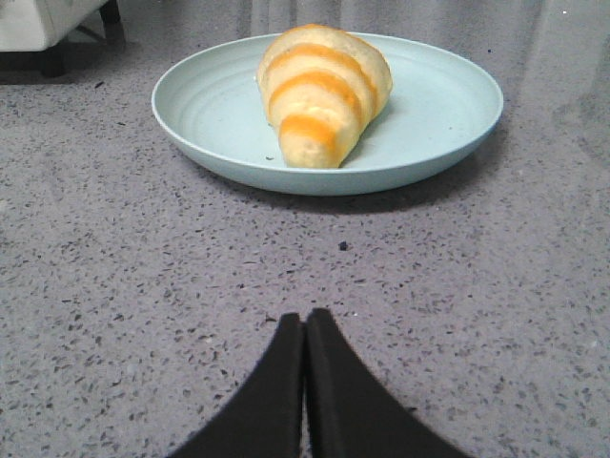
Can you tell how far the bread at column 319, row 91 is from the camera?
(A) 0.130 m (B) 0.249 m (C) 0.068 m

B

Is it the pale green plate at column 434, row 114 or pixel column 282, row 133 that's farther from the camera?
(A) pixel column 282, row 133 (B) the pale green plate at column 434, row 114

B

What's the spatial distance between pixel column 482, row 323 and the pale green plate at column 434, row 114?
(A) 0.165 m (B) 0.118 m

A

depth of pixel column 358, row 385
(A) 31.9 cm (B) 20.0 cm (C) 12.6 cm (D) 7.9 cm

D

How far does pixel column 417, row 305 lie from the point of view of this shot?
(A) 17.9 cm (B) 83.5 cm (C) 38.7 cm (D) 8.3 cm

A

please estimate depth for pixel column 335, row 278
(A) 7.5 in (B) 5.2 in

A

